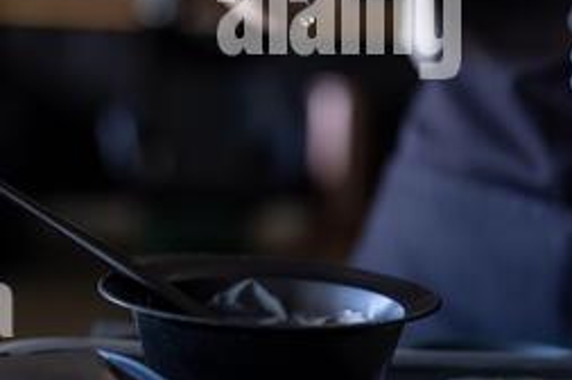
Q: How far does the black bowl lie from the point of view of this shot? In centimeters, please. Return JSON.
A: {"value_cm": 85.9}
